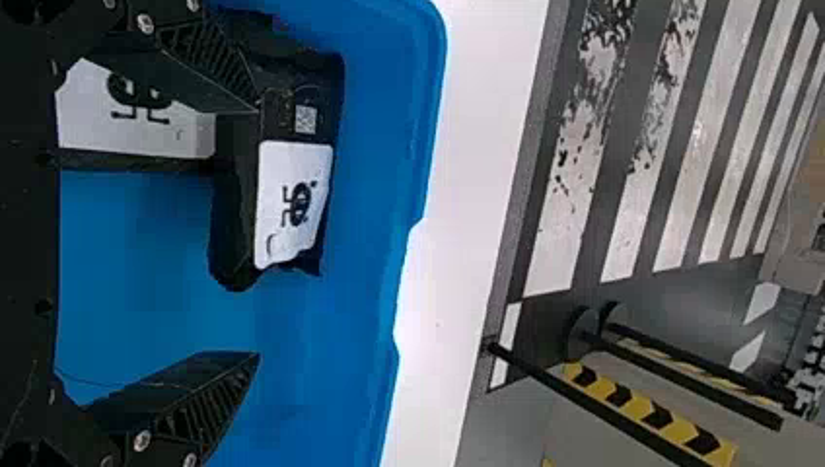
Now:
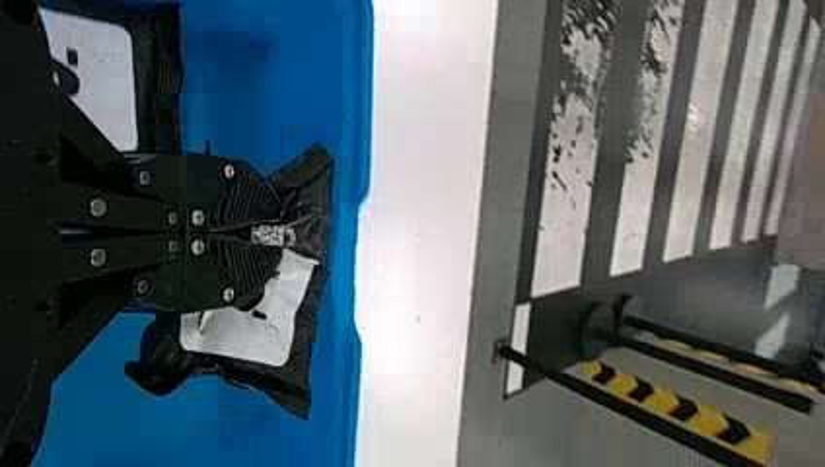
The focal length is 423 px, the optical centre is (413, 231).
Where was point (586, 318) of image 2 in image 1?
[573, 321]
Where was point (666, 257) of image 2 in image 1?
[656, 268]
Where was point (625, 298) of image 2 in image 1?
[612, 304]
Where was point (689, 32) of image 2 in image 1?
[704, 47]
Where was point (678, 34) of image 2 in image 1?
[692, 48]
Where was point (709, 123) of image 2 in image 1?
[712, 140]
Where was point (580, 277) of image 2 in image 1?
[572, 281]
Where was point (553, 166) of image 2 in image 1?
[557, 170]
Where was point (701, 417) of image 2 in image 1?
[673, 425]
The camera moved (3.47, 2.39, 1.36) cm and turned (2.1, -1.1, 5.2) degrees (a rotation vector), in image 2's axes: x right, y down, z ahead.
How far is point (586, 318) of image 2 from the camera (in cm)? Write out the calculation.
Match in image 1: (573, 321)
Lens distortion: small
Corrected for the turn = (573, 321) rotated by (-2.1, 1.1, -5.2) degrees = (592, 323)
Disparity in x = 592 - 586 = 6 px, too small to triangulate
Depth ≈ 222.0 cm
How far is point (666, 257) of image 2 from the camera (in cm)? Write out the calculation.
Match in image 1: (656, 268)
Lens distortion: small
Corrected for the turn = (656, 268) rotated by (-2.1, 1.1, -5.2) degrees = (671, 261)
Disparity in x = 671 - 666 = 5 px, too small to triangulate
Depth ≈ 282.1 cm
